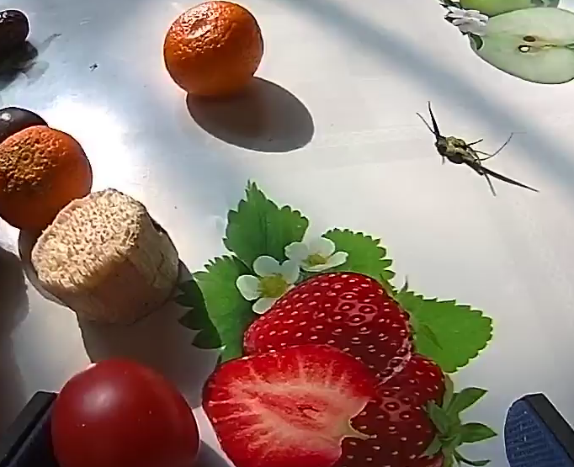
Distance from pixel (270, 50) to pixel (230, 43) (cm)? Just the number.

4.4

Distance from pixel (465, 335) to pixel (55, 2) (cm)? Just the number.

25.4

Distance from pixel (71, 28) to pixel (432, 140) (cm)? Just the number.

17.4

